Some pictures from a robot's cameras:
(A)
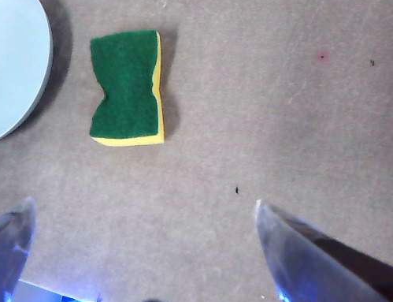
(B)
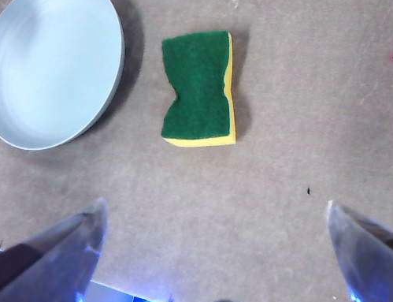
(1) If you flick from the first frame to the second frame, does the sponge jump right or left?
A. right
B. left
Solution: A
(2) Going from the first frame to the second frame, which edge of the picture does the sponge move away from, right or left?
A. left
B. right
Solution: A
